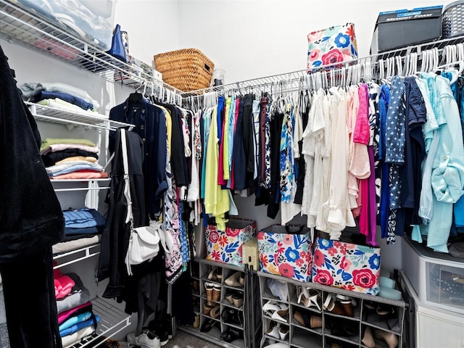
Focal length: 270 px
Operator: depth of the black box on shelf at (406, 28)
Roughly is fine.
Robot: 1.2 m
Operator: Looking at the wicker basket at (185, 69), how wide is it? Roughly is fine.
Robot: 0.4 m
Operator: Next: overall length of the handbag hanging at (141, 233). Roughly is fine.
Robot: 0.6 m
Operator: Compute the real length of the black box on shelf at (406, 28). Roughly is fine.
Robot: 0.3 m
